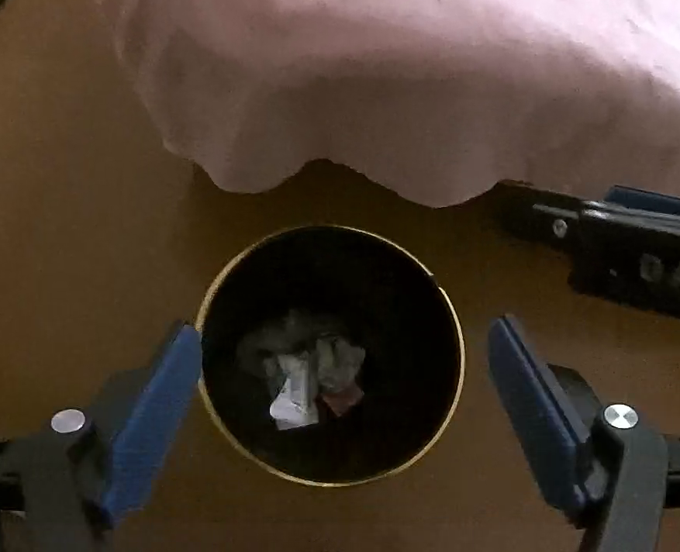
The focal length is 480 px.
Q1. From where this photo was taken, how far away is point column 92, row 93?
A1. 68.3 centimeters

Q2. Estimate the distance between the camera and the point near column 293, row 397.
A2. 58.6 centimeters

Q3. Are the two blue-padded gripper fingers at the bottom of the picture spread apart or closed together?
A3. The gripper fingers are spread apart.

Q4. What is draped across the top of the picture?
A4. pink cloth

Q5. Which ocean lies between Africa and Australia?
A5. The Indian Ocean lies between Africa and Australia.

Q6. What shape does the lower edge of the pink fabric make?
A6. a wavy edge

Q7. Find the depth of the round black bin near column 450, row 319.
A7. 44.0 centimeters

